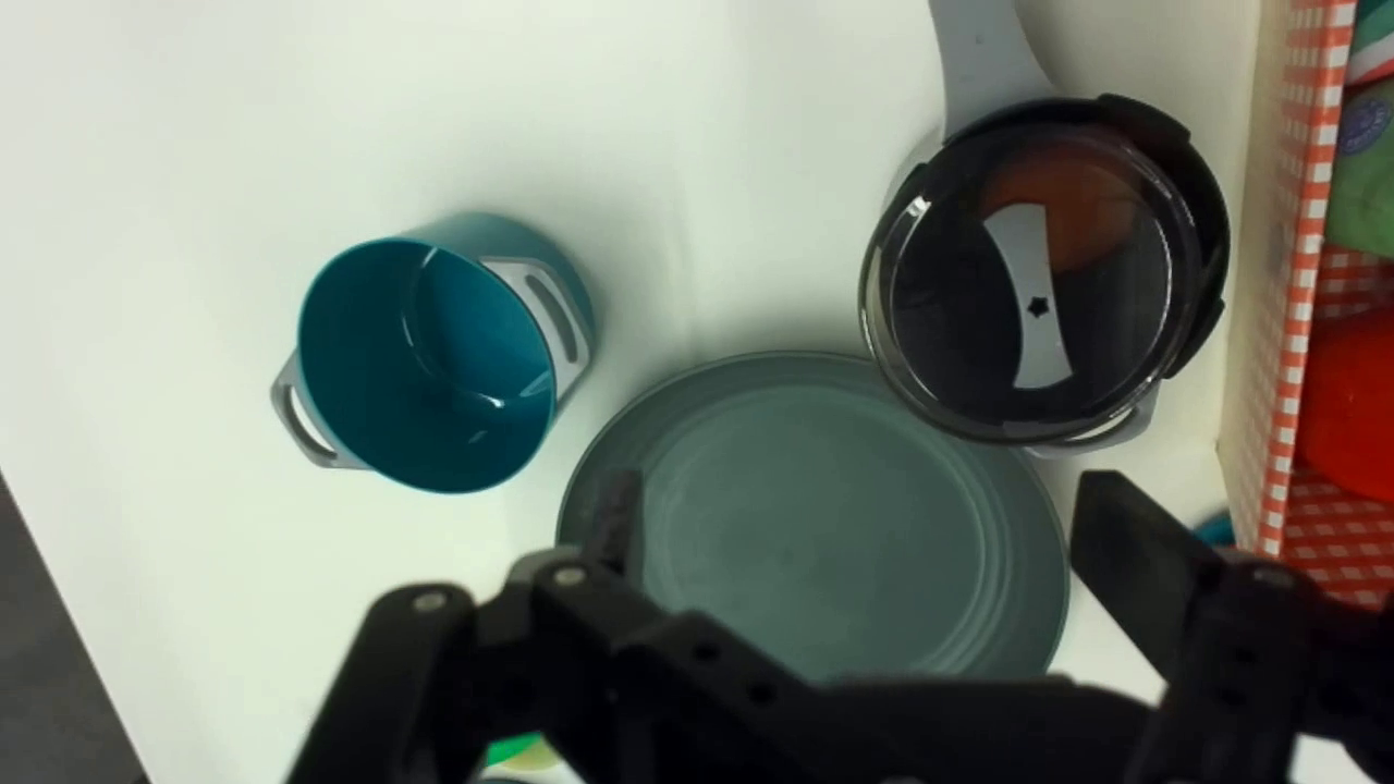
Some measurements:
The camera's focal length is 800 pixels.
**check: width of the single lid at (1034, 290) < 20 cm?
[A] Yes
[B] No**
A

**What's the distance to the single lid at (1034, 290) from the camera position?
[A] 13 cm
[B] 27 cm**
B

